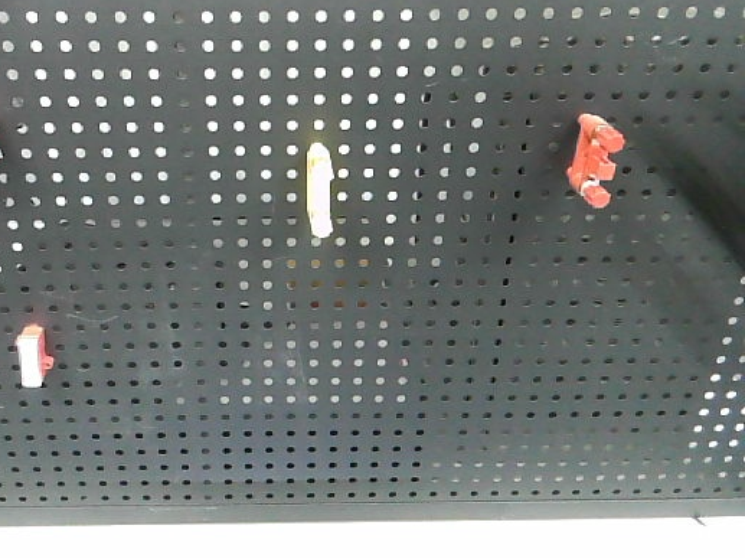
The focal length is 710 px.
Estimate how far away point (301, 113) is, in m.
0.418
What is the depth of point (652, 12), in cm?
39.7
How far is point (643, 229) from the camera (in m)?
0.457
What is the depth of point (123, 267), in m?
0.461
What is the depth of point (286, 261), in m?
0.463
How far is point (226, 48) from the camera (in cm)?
40.0
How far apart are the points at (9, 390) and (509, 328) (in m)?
0.353
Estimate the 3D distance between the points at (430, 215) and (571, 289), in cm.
11.6
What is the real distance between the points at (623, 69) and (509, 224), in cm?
11.1
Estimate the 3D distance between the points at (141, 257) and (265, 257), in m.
0.080
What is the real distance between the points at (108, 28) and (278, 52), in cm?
9.5
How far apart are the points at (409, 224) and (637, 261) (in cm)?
15.7
